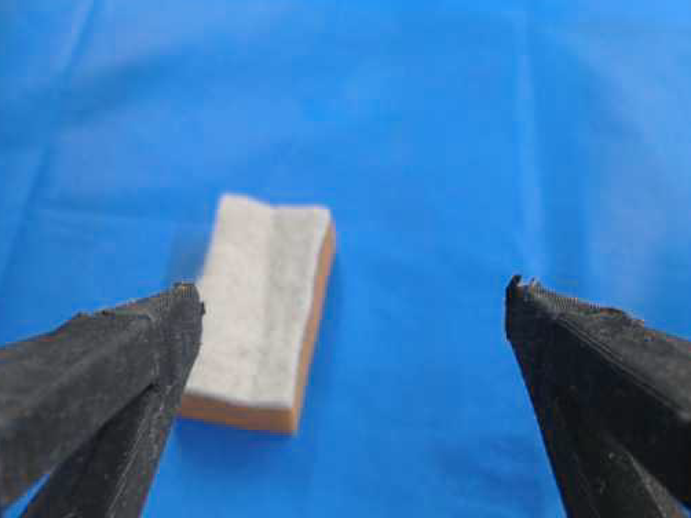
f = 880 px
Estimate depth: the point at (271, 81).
0.502 m
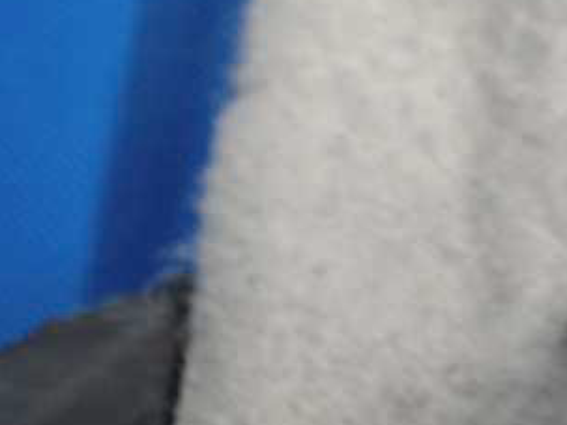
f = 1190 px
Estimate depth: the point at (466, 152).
0.127 m
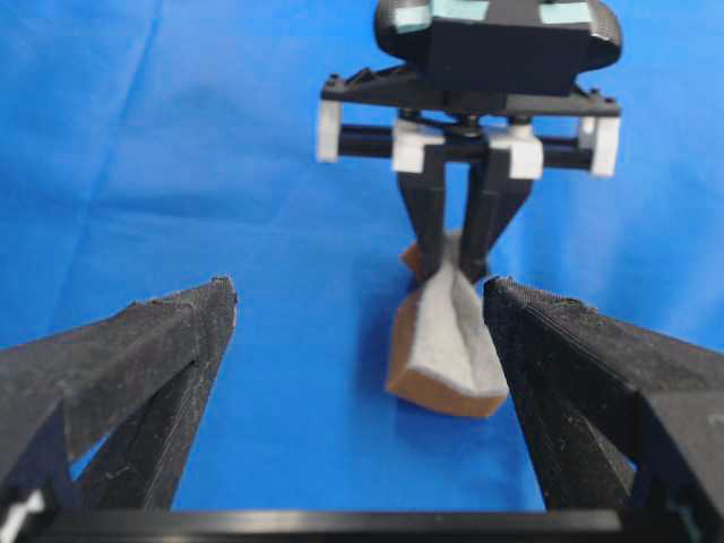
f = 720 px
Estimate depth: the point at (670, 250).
0.437 m
